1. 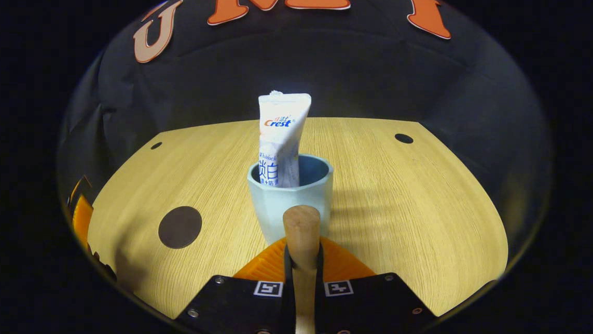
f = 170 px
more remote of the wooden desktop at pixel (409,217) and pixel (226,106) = pixel (226,106)
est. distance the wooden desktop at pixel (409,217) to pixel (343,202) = 0.104 meters
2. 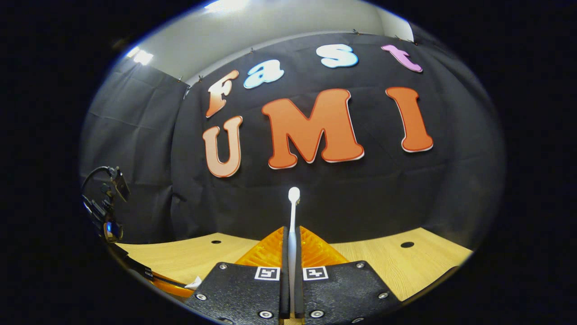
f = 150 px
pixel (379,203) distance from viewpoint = 0.441 meters
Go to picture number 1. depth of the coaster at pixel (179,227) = 0.197 meters
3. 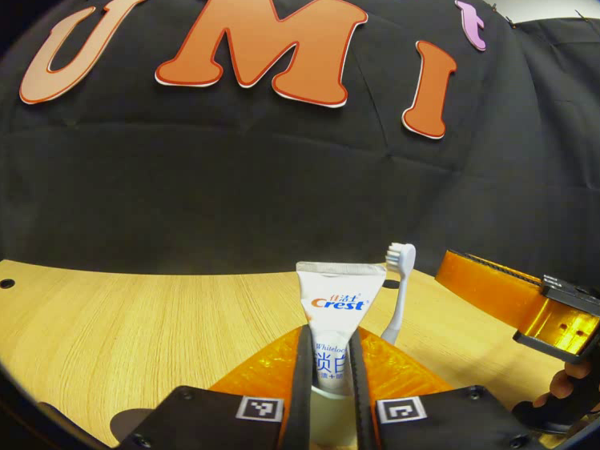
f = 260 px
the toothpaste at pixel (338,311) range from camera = 0.135 meters
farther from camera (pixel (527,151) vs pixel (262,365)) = pixel (527,151)
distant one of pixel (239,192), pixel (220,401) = pixel (239,192)
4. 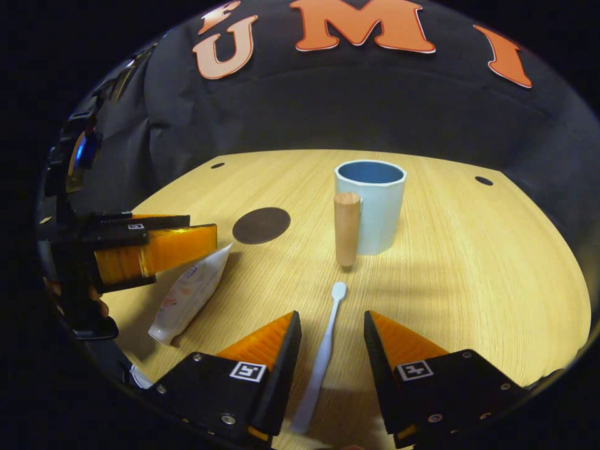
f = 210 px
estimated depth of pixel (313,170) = 0.406 meters
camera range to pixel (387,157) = 0.450 meters
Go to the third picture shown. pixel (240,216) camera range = 0.509 meters
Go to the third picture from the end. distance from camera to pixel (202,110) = 0.792 meters
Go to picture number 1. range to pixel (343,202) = 0.226 meters
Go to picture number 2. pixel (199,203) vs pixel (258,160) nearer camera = pixel (258,160)
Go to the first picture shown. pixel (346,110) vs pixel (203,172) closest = pixel (203,172)
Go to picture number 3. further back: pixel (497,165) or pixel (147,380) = pixel (497,165)
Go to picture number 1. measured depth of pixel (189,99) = 0.472 meters
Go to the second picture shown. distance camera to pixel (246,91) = 0.639 meters
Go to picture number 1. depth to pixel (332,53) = 0.330 meters
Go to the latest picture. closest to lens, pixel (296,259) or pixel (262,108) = pixel (296,259)
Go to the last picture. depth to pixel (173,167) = 0.738 meters
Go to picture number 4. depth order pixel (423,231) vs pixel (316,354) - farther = pixel (423,231)
